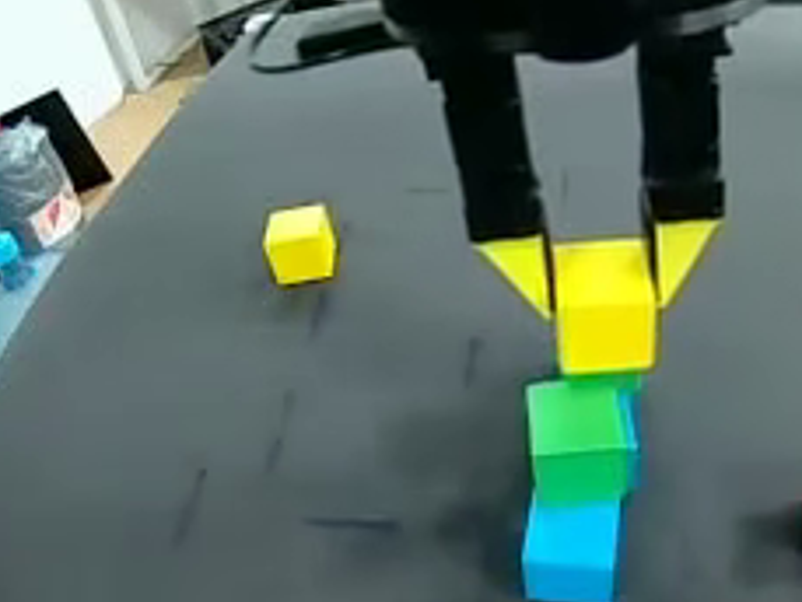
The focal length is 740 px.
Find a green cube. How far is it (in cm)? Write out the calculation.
Pixel: (579, 414)
Edge pixels: (576, 378), (588, 503)
Size in the image = √((588 − 576)² + (503 − 378)²) = 126 px
Actual size ≈ 4.1 cm
Depth = focal length × actual size / size in the image = 740 × 4.1 / 126 = 24.1 cm
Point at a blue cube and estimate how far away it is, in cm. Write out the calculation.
Pixel: (569, 561)
Edge pixels: (523, 548), (617, 556)
Size in the image = √((617 − 523)² + (556 − 548)²) = 94 px
Actual size ≈ 3.1 cm
Depth = focal length × actual size / size in the image = 740 × 3.1 / 94 = 24.4 cm
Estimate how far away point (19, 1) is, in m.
2.062
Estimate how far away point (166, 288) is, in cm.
42.0
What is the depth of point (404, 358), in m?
0.347
